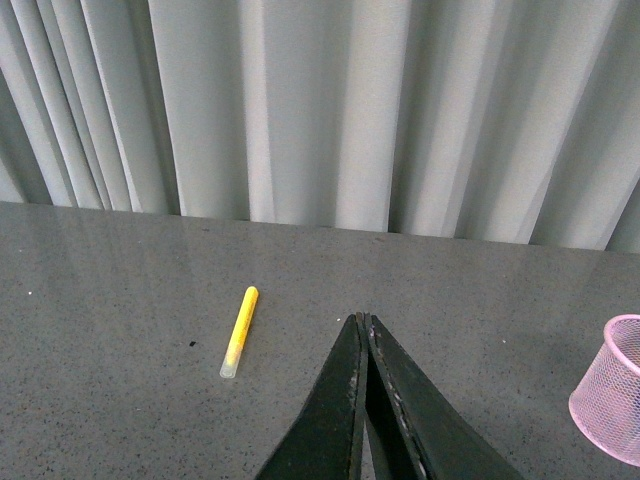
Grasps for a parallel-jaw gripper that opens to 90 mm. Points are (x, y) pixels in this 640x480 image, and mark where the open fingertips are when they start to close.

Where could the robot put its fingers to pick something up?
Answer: [[228, 327], [258, 329]]

